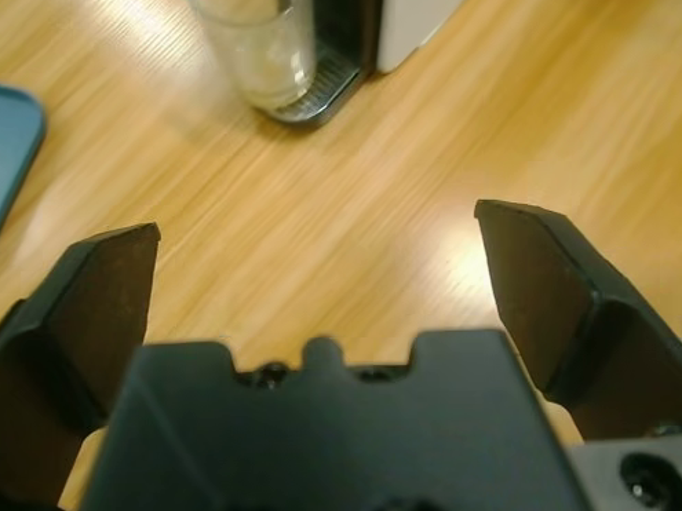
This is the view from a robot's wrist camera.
What's the camera's distance to the spot at pixel 416,167? Use centimeters.
Answer:
~32.3 cm
Which one is more distant from the lens: the spot at pixel 139,205 or the spot at pixel 571,347?
Answer:
the spot at pixel 139,205
What distance is there between the spot at pixel 571,347 and the spot at pixel 593,346? Use centimeters.
Answer:
~0.4 cm
Need depth of the spot at pixel 553,194 from the camera. Use centimeters.
Answer:
~31.7 cm
